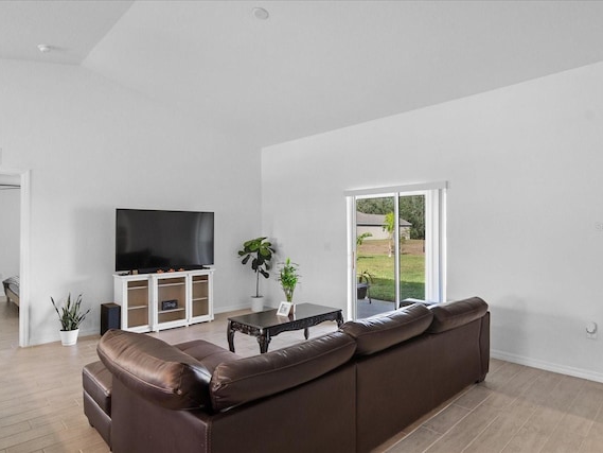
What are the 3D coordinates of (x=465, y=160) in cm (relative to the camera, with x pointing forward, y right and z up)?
(462, 190, 76)

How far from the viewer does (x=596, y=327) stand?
3.71 meters

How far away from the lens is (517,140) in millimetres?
4192

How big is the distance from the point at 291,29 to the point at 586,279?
3692mm

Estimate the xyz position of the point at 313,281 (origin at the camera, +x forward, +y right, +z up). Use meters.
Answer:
(6.44, 0.19, -0.89)

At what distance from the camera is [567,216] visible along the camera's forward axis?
3.87 m

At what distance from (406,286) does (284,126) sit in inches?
122

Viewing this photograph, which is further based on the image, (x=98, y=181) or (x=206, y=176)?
(x=206, y=176)

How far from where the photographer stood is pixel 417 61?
13.3 feet

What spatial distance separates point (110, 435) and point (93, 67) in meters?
4.75

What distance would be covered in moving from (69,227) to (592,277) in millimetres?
6011

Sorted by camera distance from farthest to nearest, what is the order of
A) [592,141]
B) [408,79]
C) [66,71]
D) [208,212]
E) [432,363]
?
1. [208,212]
2. [66,71]
3. [408,79]
4. [592,141]
5. [432,363]

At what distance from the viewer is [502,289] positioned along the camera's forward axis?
4308 mm

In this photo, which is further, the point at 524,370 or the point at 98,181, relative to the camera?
the point at 98,181

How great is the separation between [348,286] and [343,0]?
3.85 metres

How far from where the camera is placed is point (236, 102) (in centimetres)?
574

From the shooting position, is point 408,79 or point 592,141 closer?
point 592,141

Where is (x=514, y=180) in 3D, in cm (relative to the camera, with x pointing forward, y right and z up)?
(422, 225, 48)

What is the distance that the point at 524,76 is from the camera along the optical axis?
4.05 m

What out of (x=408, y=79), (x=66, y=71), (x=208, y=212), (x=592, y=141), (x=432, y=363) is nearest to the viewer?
(x=432, y=363)

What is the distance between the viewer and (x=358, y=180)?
581 cm

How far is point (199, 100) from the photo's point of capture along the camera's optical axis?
585cm

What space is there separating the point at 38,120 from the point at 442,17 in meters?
4.81
